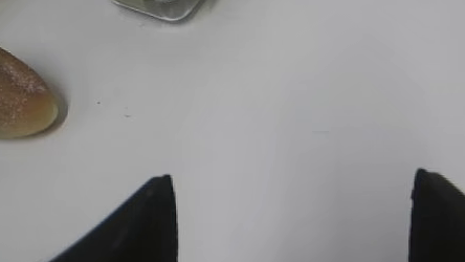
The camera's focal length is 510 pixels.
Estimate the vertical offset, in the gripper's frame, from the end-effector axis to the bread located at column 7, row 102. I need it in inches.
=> Shift 3.0 inches down.
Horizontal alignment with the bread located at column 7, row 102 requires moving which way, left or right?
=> Looks like left.
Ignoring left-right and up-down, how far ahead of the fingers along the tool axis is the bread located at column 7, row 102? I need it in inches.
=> Roughly 9.2 inches.
